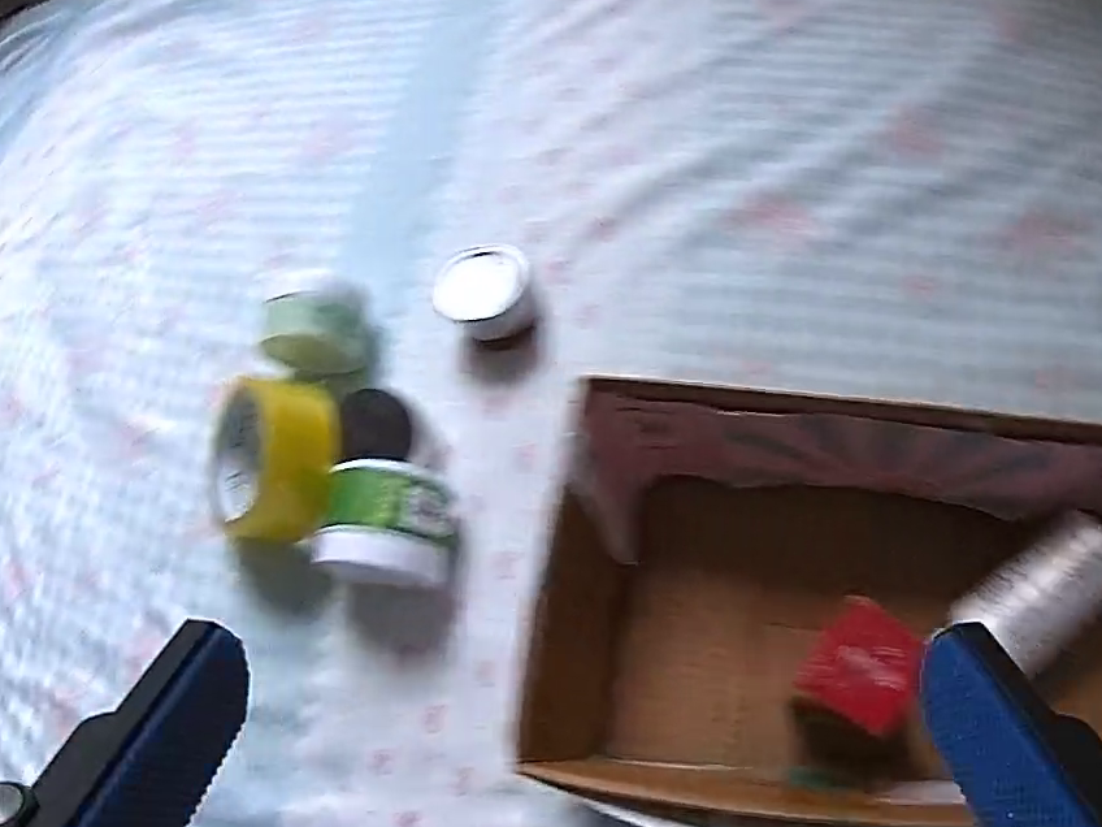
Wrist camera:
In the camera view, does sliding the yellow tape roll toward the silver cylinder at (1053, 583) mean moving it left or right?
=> Right.
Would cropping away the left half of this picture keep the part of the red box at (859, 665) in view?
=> Yes.
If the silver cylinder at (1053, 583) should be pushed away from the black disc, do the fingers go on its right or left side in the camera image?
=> Left.
